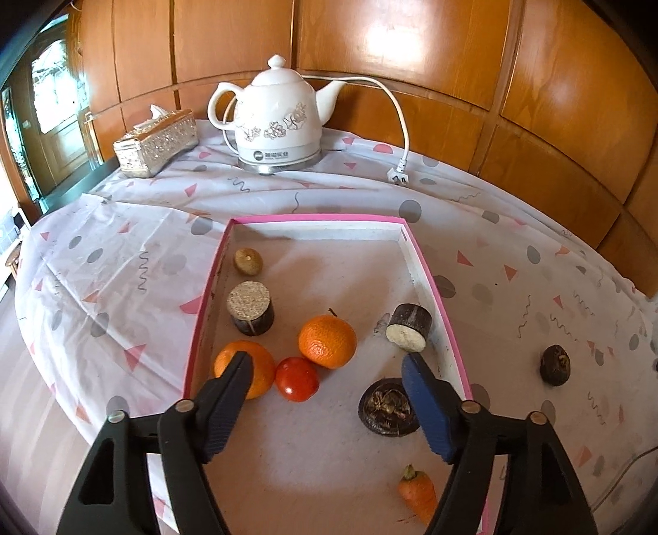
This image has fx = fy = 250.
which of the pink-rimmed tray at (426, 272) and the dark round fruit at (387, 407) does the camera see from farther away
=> The pink-rimmed tray sits farther back.
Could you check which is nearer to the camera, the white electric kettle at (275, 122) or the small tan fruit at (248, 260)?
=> Pretty sure it's the small tan fruit.
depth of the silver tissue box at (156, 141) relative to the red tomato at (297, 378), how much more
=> It's 228 mm farther away.
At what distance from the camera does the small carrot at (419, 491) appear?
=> About 101 mm.
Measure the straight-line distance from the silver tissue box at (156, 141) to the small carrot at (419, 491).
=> It comes to 624 mm.
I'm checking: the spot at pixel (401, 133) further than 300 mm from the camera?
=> Yes.
